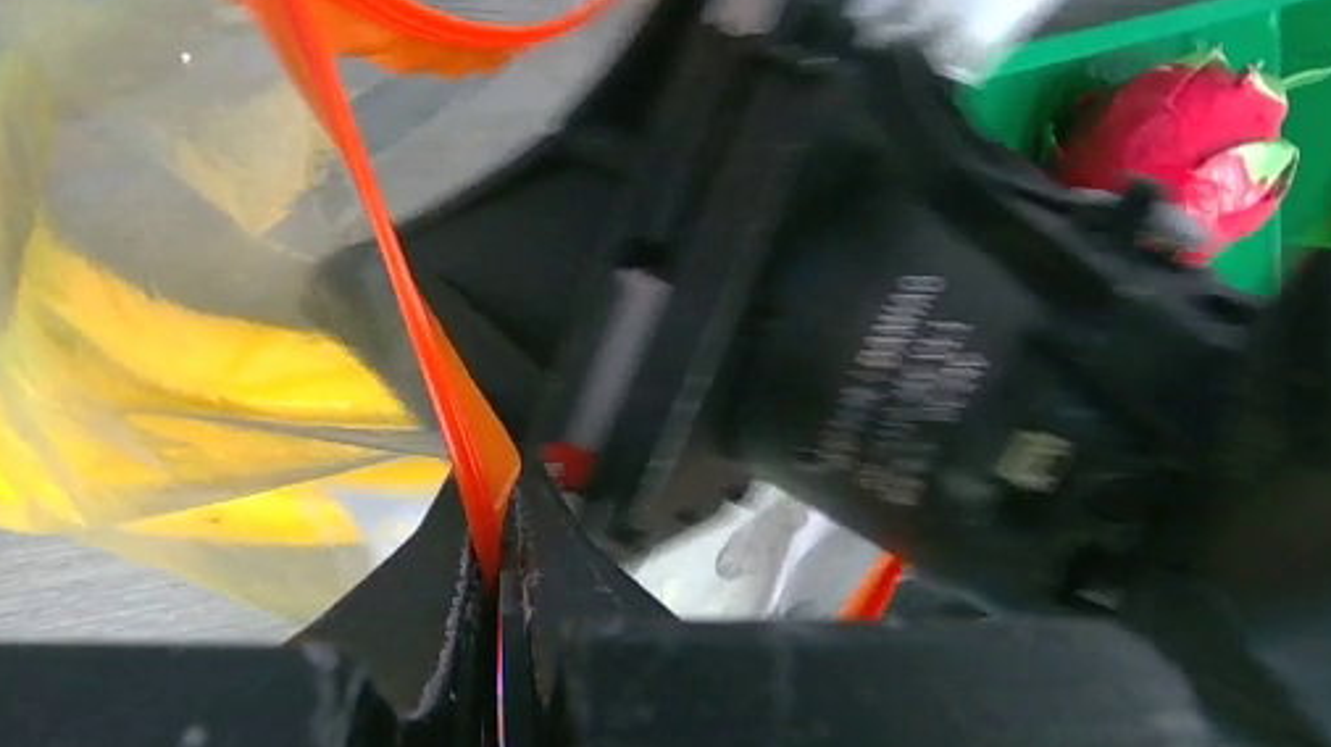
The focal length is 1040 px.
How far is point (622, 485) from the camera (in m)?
0.151
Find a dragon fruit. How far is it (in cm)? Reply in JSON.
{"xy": [1192, 127], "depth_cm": 45.1}
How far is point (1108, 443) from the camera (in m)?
0.124
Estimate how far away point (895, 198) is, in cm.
14.6
